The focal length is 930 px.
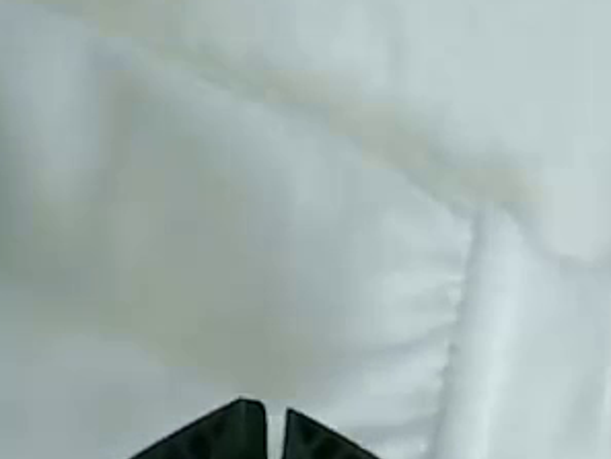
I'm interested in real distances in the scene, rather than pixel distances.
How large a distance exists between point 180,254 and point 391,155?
4.0cm

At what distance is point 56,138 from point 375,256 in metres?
0.057

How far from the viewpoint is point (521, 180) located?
163 mm

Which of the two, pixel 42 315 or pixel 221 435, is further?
pixel 42 315

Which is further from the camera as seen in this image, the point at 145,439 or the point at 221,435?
the point at 145,439

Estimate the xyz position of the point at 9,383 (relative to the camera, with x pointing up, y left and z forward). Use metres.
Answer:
(-0.026, 0.050, 0.157)

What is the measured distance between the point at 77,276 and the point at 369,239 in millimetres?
50

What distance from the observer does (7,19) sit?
154mm

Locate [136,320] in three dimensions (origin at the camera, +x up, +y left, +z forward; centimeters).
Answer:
(-1.6, 2.9, 15.9)

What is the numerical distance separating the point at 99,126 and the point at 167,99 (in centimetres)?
1.2

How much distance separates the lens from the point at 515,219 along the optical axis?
0.536 ft

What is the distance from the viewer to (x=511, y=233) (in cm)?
16.3

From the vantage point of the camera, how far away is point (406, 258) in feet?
0.532

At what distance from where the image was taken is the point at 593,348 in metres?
0.166

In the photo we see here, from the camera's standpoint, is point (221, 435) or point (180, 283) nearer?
point (221, 435)

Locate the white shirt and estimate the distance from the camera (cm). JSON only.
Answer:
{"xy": [525, 344], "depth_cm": 16.5}

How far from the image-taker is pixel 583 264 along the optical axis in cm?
16.5

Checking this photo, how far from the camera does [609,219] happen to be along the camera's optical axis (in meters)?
0.165
